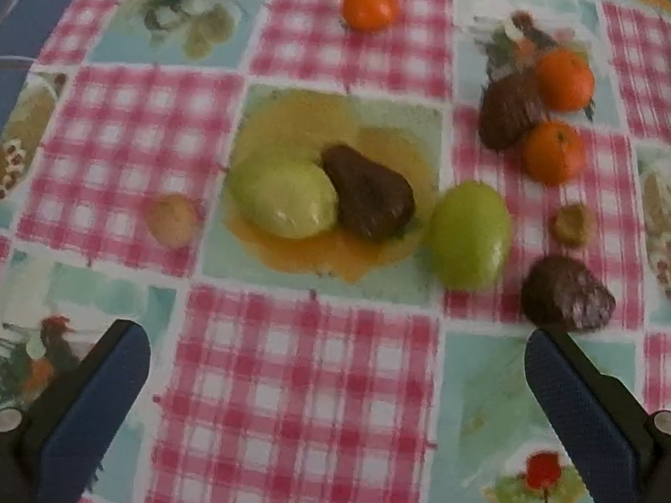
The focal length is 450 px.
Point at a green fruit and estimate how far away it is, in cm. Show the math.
Position in the image: (471, 230)
Endpoints: (470, 181), (470, 290)
Span in pixels = 290 - 181 = 109 px
Actual span ≈ 4.8 cm
Distance from the camera = focal length · actual span / span in pixels = 450 · 4.8 / 109 = 19.8 cm
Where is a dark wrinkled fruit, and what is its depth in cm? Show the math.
Position in the image: (376, 202)
Endpoints: (344, 228), (379, 163)
Span in pixels = √((379 - 344)² + (228 - 163)²) = 74 px
Actual span ≈ 3.4 cm
Distance from the camera = focal length · actual span / span in pixels = 450 · 3.4 / 74 = 20.7 cm
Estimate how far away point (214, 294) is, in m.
0.209
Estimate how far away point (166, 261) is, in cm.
21.6
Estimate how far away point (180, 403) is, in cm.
18.4
